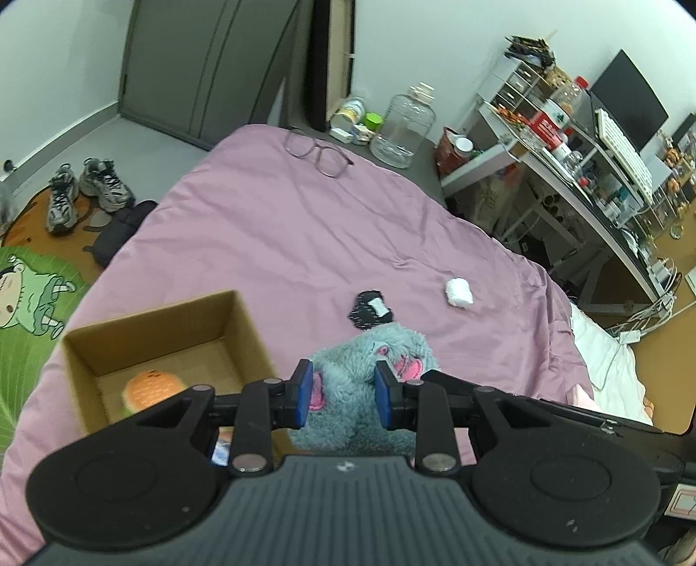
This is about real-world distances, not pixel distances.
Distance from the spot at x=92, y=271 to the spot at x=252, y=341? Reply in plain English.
They're about 790 millimetres apart.

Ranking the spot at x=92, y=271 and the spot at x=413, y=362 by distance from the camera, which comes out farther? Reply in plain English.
It would be the spot at x=92, y=271.

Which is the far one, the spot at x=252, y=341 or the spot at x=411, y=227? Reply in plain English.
That's the spot at x=411, y=227.

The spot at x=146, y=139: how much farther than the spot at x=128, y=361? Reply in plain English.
Just about 851 millimetres.

